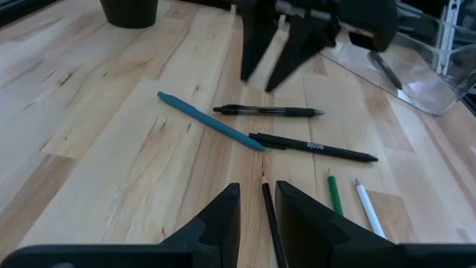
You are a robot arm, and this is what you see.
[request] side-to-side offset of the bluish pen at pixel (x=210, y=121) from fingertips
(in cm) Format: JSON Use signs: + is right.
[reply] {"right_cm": -3.6}
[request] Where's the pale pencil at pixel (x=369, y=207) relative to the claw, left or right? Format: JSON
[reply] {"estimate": "right"}
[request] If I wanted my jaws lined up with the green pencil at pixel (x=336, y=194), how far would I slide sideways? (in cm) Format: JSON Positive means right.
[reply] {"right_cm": 8.7}
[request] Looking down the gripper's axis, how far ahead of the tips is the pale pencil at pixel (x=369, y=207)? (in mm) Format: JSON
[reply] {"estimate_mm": 111}
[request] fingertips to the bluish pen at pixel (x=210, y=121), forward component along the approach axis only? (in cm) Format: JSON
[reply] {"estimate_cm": 18.7}
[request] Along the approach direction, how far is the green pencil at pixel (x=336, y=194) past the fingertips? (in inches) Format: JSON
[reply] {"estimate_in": 4.8}
